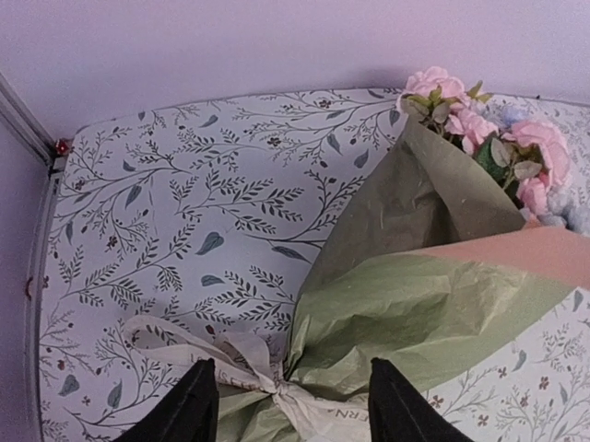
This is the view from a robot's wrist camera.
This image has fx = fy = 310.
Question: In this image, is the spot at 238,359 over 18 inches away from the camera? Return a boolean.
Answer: false

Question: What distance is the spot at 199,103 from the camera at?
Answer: approximately 15.7 inches

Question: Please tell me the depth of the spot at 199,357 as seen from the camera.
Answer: approximately 10.0 inches

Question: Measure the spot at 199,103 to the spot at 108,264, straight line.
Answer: approximately 9.5 inches

